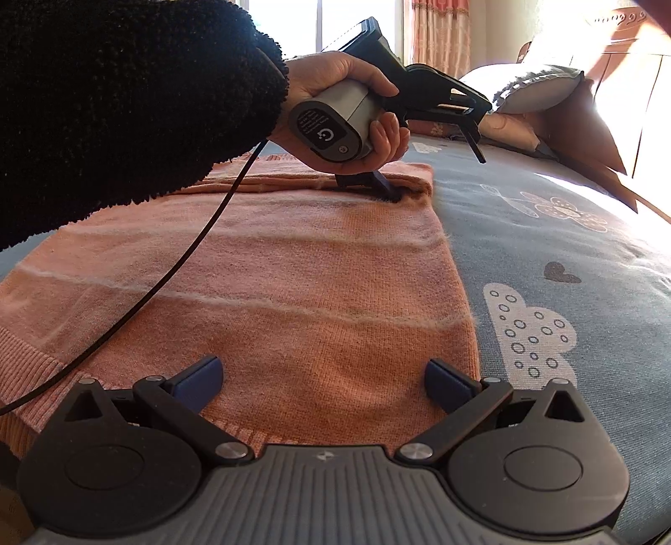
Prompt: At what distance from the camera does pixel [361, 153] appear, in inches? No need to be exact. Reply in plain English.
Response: The range from the camera to pixel [361, 153] is 7 in.

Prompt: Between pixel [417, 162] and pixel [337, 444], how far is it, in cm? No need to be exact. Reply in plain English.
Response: The real-world distance between pixel [337, 444] and pixel [417, 162] is approximately 52 cm.

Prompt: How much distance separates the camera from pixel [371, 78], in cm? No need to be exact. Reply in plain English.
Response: In this image, the depth of pixel [371, 78] is roughly 19 cm.

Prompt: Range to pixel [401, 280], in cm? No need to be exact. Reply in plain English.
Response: Pixel [401, 280] lies at roughly 21 cm from the camera.

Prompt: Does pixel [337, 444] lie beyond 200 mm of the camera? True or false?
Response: false

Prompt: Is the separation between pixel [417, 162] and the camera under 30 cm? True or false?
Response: false

